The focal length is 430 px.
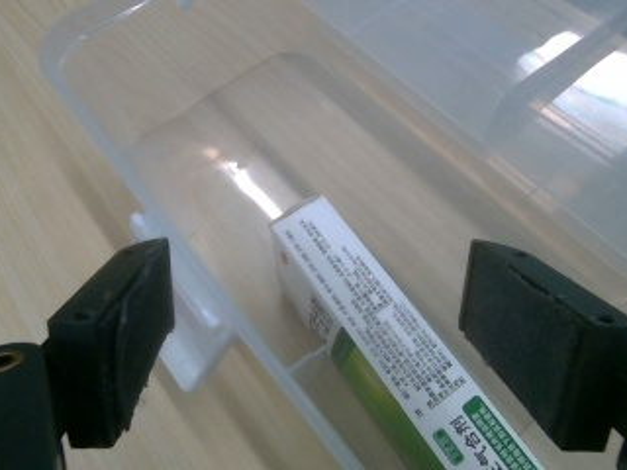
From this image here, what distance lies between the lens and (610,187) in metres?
0.303

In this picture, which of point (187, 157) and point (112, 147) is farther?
point (187, 157)

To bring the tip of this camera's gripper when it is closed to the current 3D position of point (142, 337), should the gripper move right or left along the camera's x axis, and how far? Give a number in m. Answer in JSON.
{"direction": "left", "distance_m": 0.032}

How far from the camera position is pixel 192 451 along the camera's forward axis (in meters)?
0.225

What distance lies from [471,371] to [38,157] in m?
0.327

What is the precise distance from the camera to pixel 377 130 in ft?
1.037

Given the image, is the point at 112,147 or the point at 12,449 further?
the point at 112,147

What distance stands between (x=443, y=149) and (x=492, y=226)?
0.064m

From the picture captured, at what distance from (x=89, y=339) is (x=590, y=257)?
301 millimetres

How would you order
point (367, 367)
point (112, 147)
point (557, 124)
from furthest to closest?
point (557, 124)
point (112, 147)
point (367, 367)

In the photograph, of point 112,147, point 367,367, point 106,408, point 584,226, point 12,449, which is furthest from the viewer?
point 584,226

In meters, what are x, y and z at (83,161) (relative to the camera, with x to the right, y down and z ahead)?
(-0.169, -0.054, 0.298)

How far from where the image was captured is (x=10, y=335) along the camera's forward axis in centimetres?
24.5

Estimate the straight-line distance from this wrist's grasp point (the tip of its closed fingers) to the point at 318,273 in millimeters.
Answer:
55

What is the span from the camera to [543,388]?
79 millimetres

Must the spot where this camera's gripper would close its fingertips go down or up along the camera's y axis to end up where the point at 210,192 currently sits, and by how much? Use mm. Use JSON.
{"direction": "up", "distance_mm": 36}

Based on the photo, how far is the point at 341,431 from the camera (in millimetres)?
233

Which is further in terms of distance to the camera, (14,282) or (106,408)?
(14,282)

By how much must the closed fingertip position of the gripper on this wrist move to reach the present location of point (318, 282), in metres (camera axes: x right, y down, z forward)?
(0.002, 0.012, 0.053)

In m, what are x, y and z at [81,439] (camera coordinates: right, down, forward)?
(-0.039, 0.035, 0.068)

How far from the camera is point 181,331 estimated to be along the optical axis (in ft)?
0.623

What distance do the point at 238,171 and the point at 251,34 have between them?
0.445ft

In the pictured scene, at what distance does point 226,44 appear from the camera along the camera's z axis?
0.349 m

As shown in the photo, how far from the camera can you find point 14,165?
29.6 centimetres

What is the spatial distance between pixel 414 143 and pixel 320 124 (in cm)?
6.9

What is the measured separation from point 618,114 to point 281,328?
29.0 cm

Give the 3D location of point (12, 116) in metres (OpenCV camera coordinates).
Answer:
(-0.236, -0.093, 0.314)
